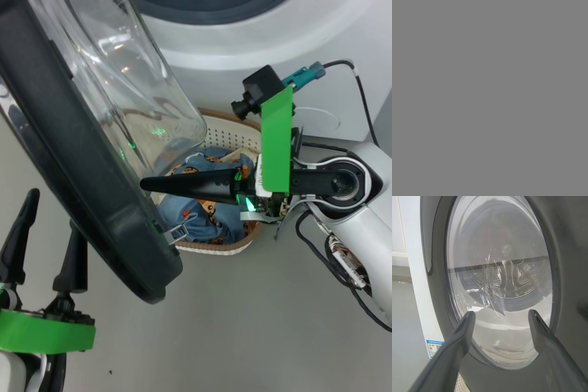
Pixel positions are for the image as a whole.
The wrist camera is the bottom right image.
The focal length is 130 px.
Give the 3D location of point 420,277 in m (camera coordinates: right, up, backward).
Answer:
(-0.204, 0.048, -0.417)

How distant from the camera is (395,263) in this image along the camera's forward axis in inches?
54.11

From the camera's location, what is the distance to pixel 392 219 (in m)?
1.117

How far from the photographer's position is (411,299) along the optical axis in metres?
1.024

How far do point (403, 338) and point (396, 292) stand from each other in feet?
1.726

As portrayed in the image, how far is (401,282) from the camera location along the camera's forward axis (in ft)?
4.026

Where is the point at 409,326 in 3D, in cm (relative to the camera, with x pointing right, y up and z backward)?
(-44.1, -17.8, -78.5)

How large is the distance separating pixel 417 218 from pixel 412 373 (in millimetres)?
554

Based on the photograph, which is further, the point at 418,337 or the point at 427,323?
the point at 418,337

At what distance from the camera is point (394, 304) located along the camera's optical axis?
0.958 meters

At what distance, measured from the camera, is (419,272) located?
0.409 metres

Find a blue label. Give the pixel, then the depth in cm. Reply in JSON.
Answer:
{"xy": [433, 346], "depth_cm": 55.4}

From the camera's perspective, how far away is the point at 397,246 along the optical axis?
1.236 meters

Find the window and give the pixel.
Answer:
(500, 277)

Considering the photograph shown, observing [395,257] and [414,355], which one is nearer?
[414,355]

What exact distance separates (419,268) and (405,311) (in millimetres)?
621

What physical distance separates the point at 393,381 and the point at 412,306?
516mm

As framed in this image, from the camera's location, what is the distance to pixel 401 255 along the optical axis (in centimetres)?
127.5
